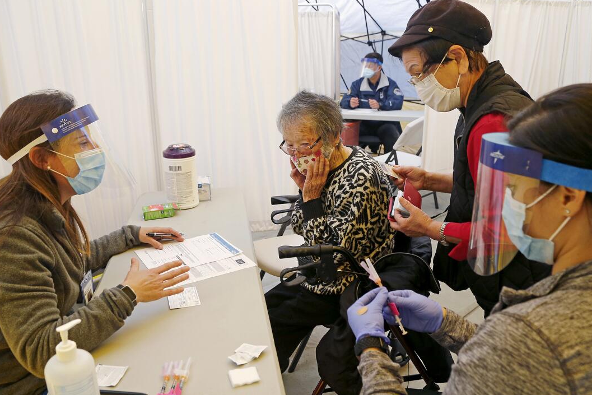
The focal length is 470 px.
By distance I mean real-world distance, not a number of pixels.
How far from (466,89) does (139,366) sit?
4.78 ft

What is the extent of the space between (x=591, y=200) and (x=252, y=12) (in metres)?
2.72

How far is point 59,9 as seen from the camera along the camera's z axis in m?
2.79

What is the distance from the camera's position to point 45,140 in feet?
4.59

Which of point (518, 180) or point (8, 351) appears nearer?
point (518, 180)

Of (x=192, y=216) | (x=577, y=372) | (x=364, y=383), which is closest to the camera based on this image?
(x=577, y=372)

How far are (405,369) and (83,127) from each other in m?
1.88

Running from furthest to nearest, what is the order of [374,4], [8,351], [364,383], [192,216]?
[374,4]
[192,216]
[8,351]
[364,383]

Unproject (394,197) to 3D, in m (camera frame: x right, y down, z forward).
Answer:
(0.45, 0.00, 2.15)

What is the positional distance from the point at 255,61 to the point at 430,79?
66.4 inches

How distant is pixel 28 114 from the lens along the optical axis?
4.53 ft

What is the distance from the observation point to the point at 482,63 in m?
1.76

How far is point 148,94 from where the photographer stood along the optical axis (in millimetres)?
3132

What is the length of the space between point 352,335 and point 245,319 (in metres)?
0.45

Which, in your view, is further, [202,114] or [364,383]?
[202,114]

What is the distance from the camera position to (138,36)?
302cm

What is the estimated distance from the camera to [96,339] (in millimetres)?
1266

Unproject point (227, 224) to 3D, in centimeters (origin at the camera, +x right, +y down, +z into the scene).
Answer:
(-32, 13, 221)

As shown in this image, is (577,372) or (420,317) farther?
(420,317)

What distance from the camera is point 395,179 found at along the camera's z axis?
7.35 feet

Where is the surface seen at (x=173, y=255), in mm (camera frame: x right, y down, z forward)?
(-480, 227, 1868)

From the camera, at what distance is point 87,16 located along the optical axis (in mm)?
2857

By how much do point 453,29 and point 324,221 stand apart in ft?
2.83
